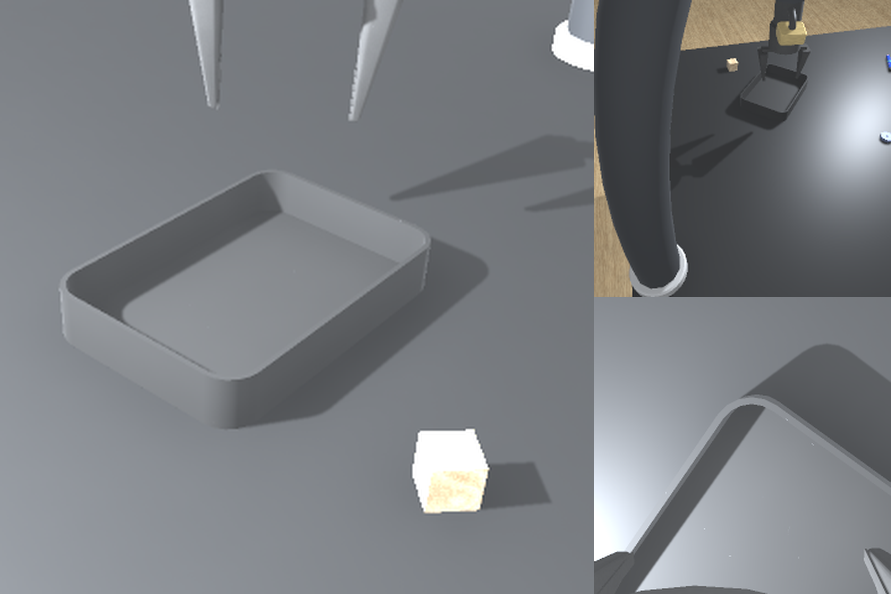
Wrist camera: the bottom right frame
Estimate how far the spot at (614, 549) lies from the tray at (782, 519) in the physical scene. Answer in a sentence. Answer: The Euclidean distance from the tray at (782, 519) to the spot at (614, 549) measures 95 mm.
The spot at (882, 535) from the spot at (645, 541), distance? Answer in a sentence. Answer: A string stretched from the spot at (882, 535) to the spot at (645, 541) would measure 130 mm.
please estimate depth for the tray at (782, 519)
Answer in a sentence. Answer: Relative to the camera, the tray at (782, 519) sits at a depth of 230 mm.
Give me the depth of the spot at (645, 541). Tell me briefly. Answer: The spot at (645, 541) is at a depth of 240 mm.
Could you estimate how far the spot at (880, 538) is from the camera? Tell me briefly. Answer: The spot at (880, 538) is at a depth of 225 mm.
distance from camera to the spot at (870, 493)? Answer in a sentence. Answer: The z-distance from the camera to the spot at (870, 493) is 222 mm.
Please report the distance between the lens and the spot at (882, 535). Answer in a sentence. Answer: The camera's distance to the spot at (882, 535) comes out to 224 mm.
